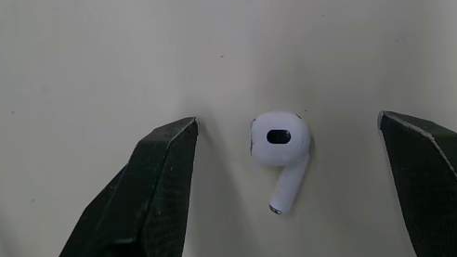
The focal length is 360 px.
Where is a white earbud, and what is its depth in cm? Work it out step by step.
Pixel: (281, 139)
Edge pixels: (280, 111), (280, 213)
Size in pixels = 213 − 111 = 102 px
Physical size ≈ 3.0 cm
Distance = focal length × physical size / size in pixels = 360 × 3.0 / 102 = 10.6 cm
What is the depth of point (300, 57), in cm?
10.5
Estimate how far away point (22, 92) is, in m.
0.110
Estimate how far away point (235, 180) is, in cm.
10.9
